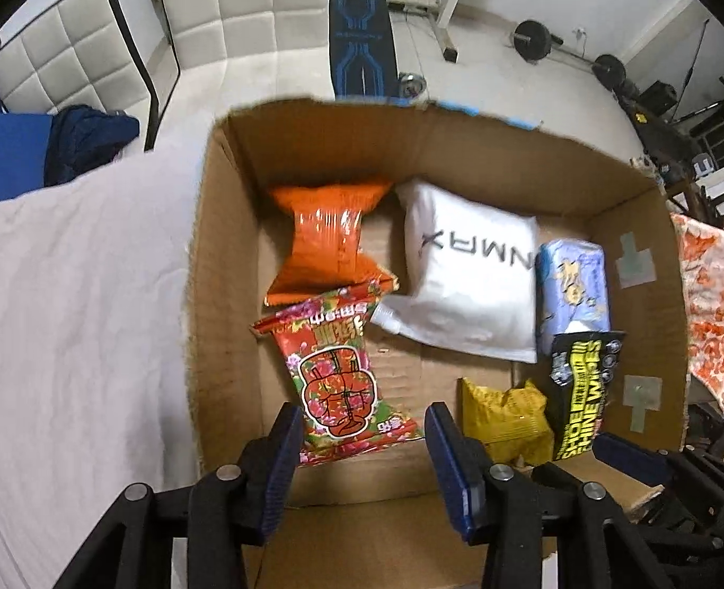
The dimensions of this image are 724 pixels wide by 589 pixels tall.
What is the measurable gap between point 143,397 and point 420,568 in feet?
0.746

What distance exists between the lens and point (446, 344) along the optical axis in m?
0.210

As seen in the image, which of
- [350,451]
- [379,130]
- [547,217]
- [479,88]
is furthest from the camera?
[479,88]

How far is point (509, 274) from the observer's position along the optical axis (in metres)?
0.194

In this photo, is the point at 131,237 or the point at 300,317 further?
the point at 131,237

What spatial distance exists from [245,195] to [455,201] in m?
0.136

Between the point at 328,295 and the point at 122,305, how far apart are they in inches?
6.89

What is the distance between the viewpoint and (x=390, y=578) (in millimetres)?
121

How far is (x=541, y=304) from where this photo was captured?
23.0 cm

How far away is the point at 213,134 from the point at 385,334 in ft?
0.562

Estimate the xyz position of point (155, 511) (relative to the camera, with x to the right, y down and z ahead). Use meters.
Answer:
(-0.053, 0.053, 0.056)

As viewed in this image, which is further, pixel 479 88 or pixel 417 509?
pixel 479 88

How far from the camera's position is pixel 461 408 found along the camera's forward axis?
0.761ft

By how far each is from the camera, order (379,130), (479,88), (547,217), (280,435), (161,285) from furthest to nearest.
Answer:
(479,88) > (547,217) > (161,285) > (379,130) > (280,435)

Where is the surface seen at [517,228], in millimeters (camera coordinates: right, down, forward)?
(107, -48, 205)

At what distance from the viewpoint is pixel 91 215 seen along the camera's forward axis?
0.222 m

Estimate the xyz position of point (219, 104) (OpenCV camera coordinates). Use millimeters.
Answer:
(-317, -435, 594)

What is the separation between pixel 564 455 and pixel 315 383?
0.693ft

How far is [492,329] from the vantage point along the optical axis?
0.661 ft

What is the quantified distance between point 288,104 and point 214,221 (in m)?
0.068

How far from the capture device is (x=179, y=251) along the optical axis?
0.228 metres

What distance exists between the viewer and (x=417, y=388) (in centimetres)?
22.9

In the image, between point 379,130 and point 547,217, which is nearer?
point 379,130
